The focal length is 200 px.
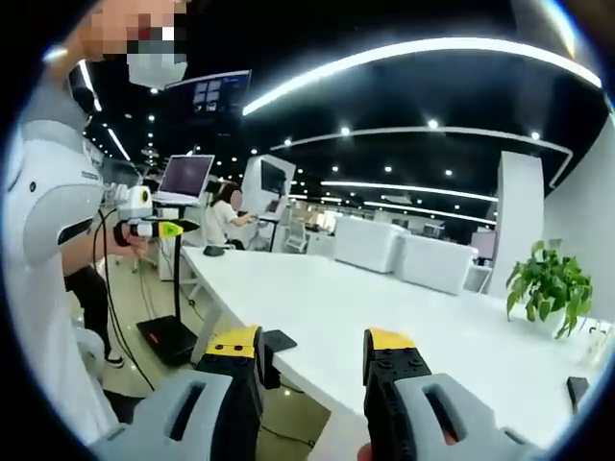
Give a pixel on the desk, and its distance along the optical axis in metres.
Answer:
(384, 307), 0.532 metres

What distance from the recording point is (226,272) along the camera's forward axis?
1.831 feet

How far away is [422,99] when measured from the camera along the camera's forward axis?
210.2cm

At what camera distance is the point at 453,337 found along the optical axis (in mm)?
347

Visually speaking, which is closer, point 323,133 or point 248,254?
point 248,254

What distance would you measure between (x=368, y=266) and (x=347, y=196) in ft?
13.07

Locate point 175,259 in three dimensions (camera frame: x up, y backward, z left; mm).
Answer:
(-159, -924, 789)

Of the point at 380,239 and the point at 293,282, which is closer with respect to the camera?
the point at 293,282

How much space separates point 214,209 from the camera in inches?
69.75

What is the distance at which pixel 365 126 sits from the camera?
10.589 feet

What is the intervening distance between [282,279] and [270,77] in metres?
3.09

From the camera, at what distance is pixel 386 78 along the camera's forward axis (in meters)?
1.97

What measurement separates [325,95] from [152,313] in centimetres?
351.5

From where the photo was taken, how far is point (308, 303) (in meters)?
0.48

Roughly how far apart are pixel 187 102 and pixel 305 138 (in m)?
3.70

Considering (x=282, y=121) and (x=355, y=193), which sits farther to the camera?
(x=355, y=193)

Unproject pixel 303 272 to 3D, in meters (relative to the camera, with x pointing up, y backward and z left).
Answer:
(-0.161, -0.786, 0.054)

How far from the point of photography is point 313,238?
12.116ft
